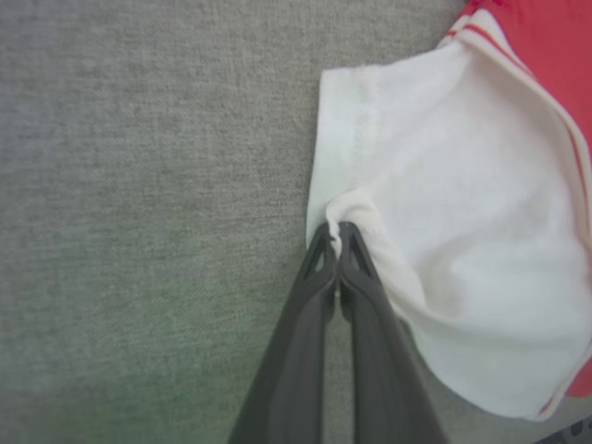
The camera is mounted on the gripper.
does the spot at pixel <59, 239> sit closer to the lens than the spot at pixel <440, 363> does
Yes or no?
Yes
Is the white sleeve at <475, 235> nearer than 200 millimeters to the camera or not? Yes or no?
Yes
Can you tell how far the spot at pixel <142, 372> is from the camera? Reply in plain English.
The camera is 95 millimeters from the spot at pixel <142, 372>.
From where this photo was taken, how far away is the spot at pixel <432, 60>? Reply in plain English.
Depth: 97 millimeters.
What depth does the camera see the spot at pixel <267, 217> at? Reply in plain English.
Somewhere near 96 millimeters.
How far is the spot at pixel <87, 23> from where the picture was taken? Reply in plain English.
Close to 83 millimeters.
Is the spot at pixel <333, 76> more distant from the camera than 200 millimeters? Yes or no?
No
